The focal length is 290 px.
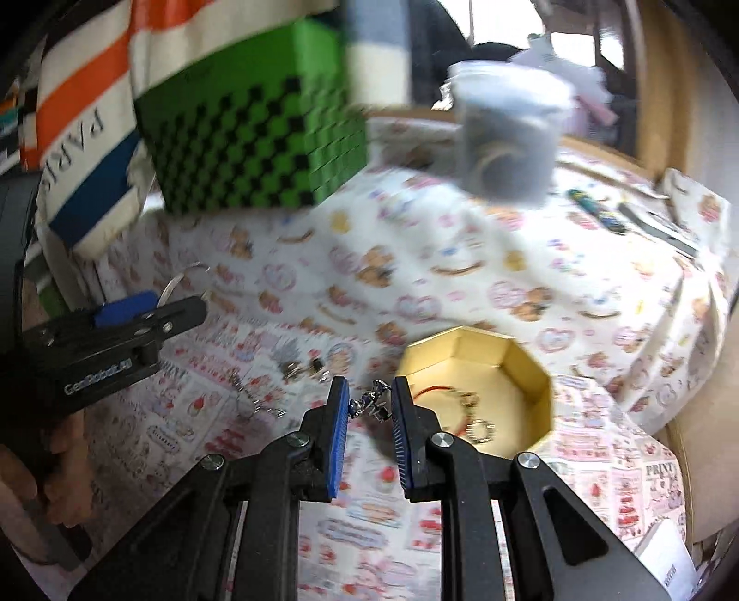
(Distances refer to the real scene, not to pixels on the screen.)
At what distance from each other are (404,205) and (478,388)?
0.526 ft

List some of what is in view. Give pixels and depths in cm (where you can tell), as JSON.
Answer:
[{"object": "small dark beaded trinket", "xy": [367, 405]}, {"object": "thin silver chain", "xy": [256, 402]}, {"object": "octagonal yellow cardboard box", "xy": [530, 370], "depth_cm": 20.3}, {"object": "red-corded gold bracelet", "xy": [463, 411]}]

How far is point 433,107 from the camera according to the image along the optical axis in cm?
25.9

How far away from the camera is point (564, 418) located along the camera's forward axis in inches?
7.59

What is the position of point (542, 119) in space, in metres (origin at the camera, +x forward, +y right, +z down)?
(0.128, 0.113, -0.126)

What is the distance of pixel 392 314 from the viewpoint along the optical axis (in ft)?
0.816

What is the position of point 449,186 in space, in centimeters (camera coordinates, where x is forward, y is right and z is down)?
(20.1, 6.2, -9.8)

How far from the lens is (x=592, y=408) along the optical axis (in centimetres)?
19.8

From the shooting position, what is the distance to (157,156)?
17.1 cm

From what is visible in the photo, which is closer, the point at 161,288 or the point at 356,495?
the point at 356,495

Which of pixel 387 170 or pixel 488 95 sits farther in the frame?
pixel 387 170

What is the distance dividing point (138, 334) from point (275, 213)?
151 mm

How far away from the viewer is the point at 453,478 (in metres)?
0.061

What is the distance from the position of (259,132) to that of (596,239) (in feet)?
0.804

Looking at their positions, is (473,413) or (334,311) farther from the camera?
(334,311)

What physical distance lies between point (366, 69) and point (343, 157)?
77 mm

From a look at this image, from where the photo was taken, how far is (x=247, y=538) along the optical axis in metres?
0.041

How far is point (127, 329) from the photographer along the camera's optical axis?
9.6 cm
